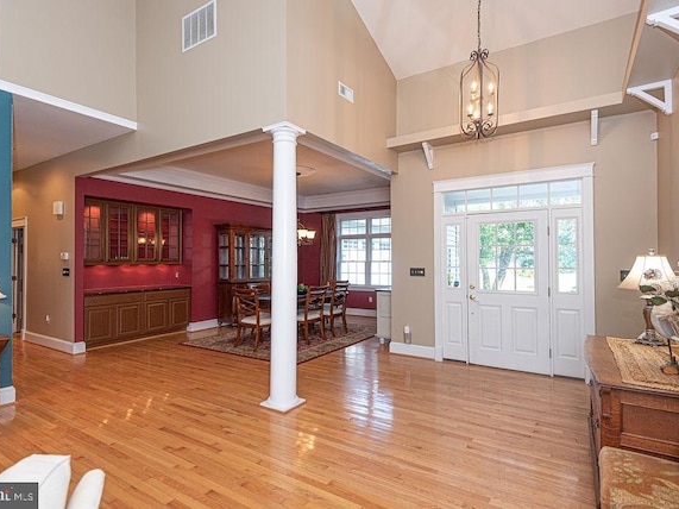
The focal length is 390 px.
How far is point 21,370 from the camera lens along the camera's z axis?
15.7ft

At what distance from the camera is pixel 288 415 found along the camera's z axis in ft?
11.3

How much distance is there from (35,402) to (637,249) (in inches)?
246

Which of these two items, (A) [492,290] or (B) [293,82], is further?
(A) [492,290]

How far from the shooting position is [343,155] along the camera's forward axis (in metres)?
4.74

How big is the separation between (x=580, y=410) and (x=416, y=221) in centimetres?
290

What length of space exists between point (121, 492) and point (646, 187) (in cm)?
520

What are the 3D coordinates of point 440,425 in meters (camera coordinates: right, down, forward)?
(0.84, 1.43, 3.23)

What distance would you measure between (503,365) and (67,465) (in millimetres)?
4716

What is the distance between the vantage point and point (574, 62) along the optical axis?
168 inches

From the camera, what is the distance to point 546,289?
451cm

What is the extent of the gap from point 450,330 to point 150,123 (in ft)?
15.2

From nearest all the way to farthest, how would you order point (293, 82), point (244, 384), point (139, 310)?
1. point (293, 82)
2. point (244, 384)
3. point (139, 310)

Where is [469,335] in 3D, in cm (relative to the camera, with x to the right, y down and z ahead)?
(168, 106, 503)

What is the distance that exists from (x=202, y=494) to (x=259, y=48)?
12.1 feet

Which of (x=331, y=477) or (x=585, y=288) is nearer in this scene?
(x=331, y=477)

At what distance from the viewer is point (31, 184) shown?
6.45 meters

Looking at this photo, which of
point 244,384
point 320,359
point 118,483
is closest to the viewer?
point 118,483

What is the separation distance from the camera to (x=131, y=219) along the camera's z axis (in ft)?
21.8

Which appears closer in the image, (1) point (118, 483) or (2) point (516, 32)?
(1) point (118, 483)

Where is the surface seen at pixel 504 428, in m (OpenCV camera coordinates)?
(1.35, 1.42, 3.17)

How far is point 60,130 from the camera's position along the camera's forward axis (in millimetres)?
4874

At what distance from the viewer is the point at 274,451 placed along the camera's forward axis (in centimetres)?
280
